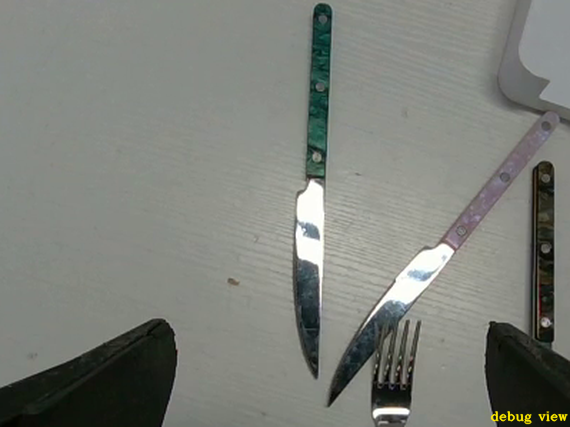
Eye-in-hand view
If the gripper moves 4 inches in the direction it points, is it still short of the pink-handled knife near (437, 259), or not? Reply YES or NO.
YES.

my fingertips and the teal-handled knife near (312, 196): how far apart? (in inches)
8

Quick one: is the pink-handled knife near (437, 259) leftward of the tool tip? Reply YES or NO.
NO.

